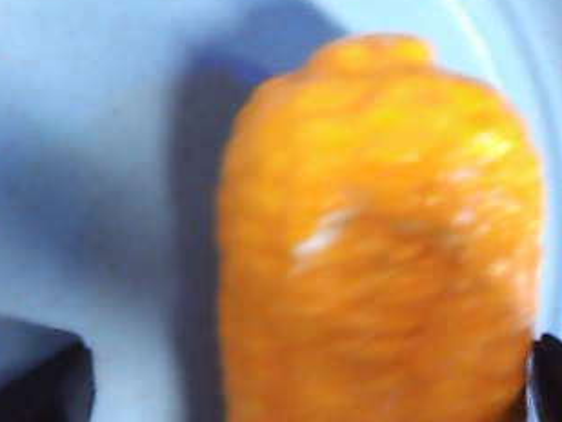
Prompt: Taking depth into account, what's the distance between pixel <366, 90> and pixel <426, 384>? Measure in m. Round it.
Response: The distance is about 0.04 m.

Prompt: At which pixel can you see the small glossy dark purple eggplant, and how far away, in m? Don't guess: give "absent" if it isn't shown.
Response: absent

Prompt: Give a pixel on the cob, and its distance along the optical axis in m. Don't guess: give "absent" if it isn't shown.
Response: <379, 308>, 0.11 m

